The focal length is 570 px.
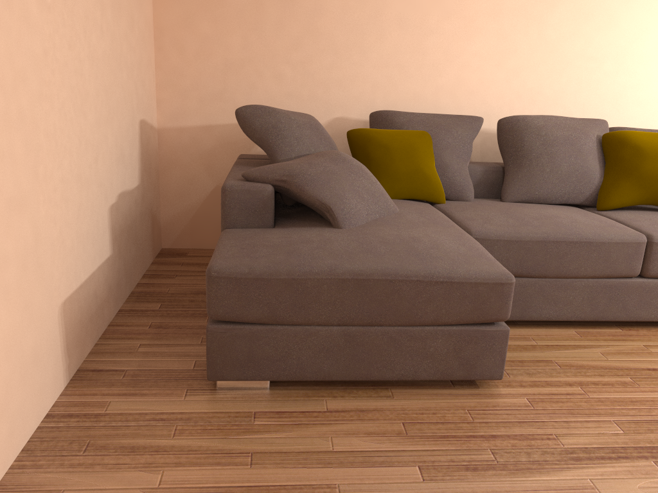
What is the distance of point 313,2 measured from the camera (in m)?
3.92

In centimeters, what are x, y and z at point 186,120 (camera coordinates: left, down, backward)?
(101, -90, -406)

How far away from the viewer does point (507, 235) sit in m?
2.96

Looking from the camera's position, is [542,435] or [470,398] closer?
[542,435]

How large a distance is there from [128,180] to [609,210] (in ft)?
9.70

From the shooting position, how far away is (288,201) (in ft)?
10.5

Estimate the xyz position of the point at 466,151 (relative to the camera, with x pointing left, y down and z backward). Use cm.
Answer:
(-91, -63, -378)

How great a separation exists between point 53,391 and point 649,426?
2355 millimetres

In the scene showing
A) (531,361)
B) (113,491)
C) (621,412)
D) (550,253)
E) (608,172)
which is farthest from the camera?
(608,172)

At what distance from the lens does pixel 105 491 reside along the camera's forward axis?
178 centimetres

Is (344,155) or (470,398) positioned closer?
(470,398)

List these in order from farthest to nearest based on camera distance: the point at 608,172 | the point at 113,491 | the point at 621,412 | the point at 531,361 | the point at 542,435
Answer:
the point at 608,172
the point at 531,361
the point at 621,412
the point at 542,435
the point at 113,491

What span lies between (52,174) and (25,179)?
238mm

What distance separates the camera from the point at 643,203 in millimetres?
3535

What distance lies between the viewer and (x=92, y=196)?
2652 mm

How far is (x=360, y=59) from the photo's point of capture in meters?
4.05

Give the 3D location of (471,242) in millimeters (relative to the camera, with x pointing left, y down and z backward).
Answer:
(-672, -17, -2690)

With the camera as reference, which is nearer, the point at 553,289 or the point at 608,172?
the point at 553,289

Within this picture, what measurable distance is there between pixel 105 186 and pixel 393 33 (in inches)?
90.6

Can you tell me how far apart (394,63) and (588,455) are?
292cm

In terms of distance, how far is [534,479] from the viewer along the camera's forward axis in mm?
1920

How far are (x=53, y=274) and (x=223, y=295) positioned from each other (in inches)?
25.8

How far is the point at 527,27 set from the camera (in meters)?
4.08
